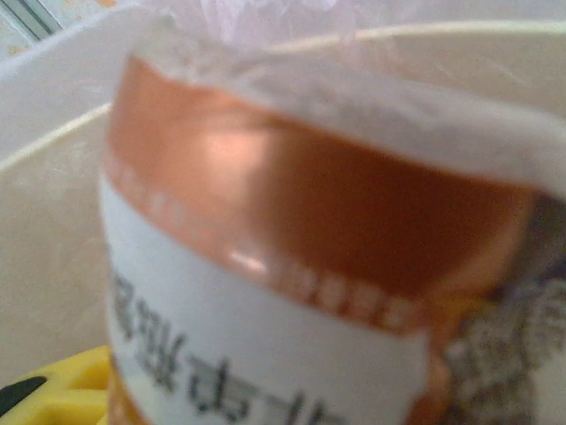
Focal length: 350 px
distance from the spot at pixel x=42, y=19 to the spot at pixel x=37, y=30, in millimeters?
16
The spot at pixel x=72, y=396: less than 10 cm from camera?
yes
